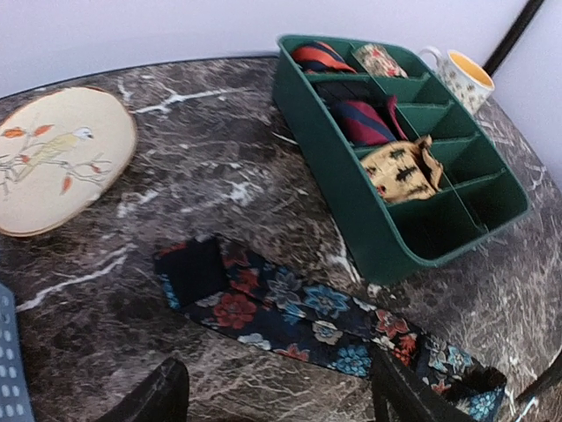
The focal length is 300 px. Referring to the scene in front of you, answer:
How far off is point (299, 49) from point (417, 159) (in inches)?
7.68

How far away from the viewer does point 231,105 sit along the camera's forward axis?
0.361 meters

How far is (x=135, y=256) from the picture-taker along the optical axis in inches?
9.44

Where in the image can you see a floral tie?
(290, 308)

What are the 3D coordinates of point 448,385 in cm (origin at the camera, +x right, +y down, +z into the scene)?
(16.6, 17.1, 23.2)

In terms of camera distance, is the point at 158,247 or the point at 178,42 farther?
the point at 178,42

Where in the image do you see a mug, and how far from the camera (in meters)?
(466, 75), 0.333 meters

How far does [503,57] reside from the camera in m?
0.601

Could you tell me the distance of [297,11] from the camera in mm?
410

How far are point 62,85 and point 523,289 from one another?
0.712m

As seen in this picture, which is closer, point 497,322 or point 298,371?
point 298,371

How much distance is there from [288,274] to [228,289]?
54mm

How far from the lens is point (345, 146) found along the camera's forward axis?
24.3 centimetres

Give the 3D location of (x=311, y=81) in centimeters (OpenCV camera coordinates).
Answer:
(3.5, -14.7, 32.1)

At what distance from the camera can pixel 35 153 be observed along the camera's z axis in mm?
252

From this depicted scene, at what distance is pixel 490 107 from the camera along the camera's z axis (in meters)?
0.576

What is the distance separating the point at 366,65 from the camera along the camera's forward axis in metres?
0.369

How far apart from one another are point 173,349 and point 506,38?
96.1cm

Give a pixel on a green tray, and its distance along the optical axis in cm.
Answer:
[351, 211], 26.2 cm
